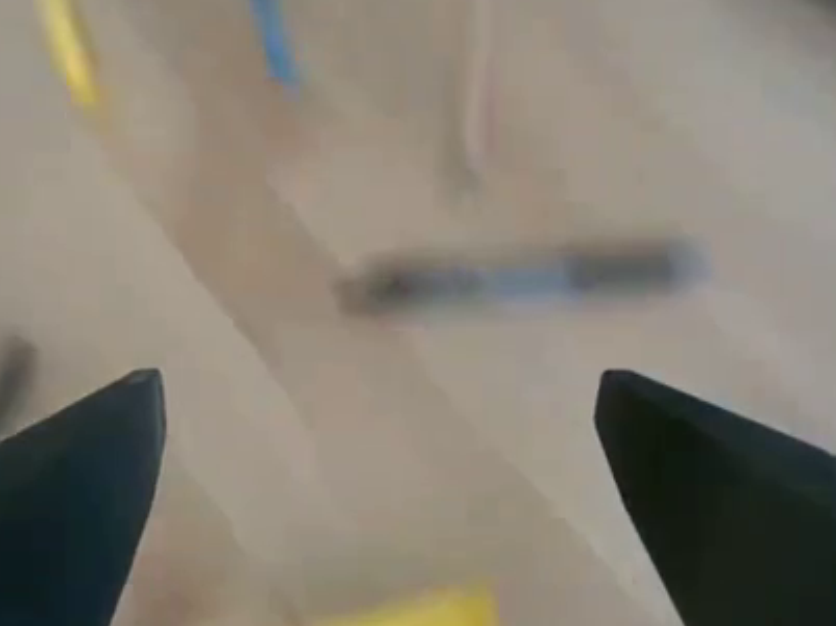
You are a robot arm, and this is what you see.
How much should the end effector move right or left, up or down, and forward or back to get to the blue pen located at (265, 5) in centimetres?
Answer:
4.3 left, 7.2 up and 25.5 forward
